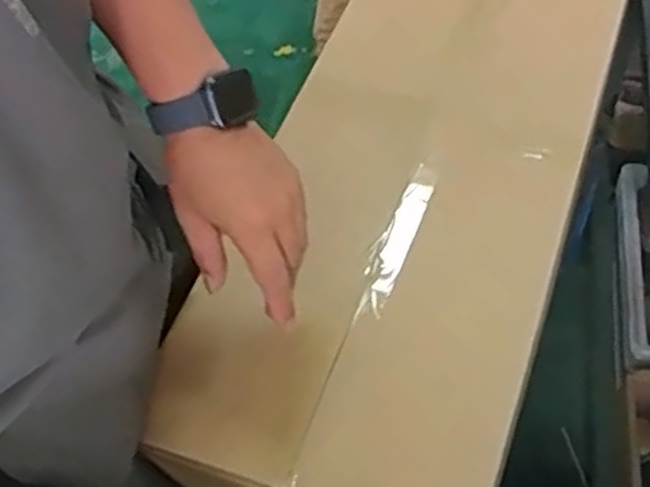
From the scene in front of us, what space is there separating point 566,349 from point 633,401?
0.682 ft

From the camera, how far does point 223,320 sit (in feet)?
2.21

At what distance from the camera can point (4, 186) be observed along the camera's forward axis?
1.153 feet

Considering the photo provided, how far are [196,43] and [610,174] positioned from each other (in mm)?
1198

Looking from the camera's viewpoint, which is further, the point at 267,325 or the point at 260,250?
the point at 267,325

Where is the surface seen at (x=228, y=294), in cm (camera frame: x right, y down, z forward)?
(-8.2, 4.4, 68.4)

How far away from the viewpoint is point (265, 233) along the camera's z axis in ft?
1.80

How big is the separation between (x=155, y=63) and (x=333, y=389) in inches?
11.57

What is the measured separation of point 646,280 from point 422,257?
76.0 cm

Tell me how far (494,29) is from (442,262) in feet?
1.06

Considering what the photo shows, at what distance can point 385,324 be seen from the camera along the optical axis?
2.189 feet

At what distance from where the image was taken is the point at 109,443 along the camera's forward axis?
1.954 ft

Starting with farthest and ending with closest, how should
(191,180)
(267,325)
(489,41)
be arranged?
1. (489,41)
2. (267,325)
3. (191,180)

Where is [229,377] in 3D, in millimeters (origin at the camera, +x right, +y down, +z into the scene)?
(-76, 110, 646)

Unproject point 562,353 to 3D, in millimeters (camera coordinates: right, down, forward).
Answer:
(464, 215, 1459)

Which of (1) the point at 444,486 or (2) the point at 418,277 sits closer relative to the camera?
(1) the point at 444,486

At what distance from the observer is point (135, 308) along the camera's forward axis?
23.98 inches

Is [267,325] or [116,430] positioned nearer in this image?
[116,430]

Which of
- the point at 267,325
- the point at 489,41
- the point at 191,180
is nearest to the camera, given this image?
the point at 191,180

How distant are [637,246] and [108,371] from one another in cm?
108.7

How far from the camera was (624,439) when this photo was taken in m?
1.26

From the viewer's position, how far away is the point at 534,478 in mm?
1364

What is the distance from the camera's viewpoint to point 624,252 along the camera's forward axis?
1409mm
